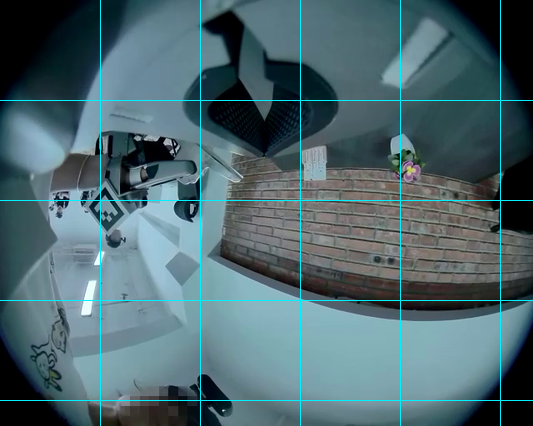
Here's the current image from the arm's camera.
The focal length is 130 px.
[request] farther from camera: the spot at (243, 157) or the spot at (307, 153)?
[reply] The spot at (243, 157)
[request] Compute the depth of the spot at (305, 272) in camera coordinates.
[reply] ~63.5 cm
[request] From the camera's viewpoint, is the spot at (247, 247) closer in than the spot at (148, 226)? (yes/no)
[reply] Yes
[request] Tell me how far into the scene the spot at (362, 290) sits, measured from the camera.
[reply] ~47.1 cm
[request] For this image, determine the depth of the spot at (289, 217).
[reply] ~71.7 cm
